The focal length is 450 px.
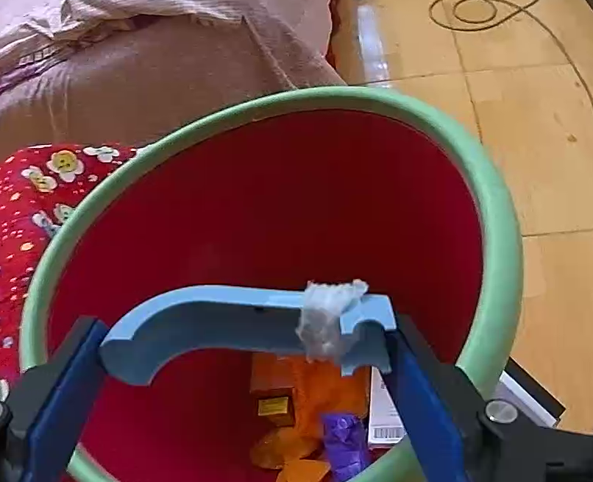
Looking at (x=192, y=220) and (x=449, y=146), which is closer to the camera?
(x=449, y=146)

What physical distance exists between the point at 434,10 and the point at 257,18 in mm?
843

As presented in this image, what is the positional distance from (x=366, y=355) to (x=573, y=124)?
1002mm

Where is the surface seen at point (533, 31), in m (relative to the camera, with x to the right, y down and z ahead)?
(0.693, -0.569, 1.056)

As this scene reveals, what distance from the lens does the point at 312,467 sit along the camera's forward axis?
342mm

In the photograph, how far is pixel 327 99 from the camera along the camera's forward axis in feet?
0.818

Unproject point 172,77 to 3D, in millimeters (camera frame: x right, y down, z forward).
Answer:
(-209, -279, 718)

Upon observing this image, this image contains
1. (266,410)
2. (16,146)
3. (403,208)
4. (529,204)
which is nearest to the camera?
(403,208)

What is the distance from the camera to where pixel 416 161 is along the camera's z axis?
8.92 inches

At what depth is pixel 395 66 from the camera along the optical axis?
3.737ft

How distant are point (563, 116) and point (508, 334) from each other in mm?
968

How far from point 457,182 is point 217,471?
0.256 metres

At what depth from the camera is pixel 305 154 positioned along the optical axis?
28.0cm

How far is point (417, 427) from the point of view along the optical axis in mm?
93

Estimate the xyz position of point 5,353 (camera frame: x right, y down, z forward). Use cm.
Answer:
(-17.3, 7.3, 22.7)

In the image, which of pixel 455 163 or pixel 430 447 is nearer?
pixel 430 447

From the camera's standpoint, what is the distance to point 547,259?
2.383 ft

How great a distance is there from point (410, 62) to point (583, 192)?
0.591 m

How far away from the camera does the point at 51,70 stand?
2.504 ft

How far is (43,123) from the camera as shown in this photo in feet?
2.732

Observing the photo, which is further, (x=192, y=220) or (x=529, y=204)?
(x=529, y=204)

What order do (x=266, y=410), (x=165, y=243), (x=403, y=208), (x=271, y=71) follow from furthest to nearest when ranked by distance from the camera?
(x=271, y=71) → (x=266, y=410) → (x=165, y=243) → (x=403, y=208)

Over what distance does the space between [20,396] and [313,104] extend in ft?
0.725
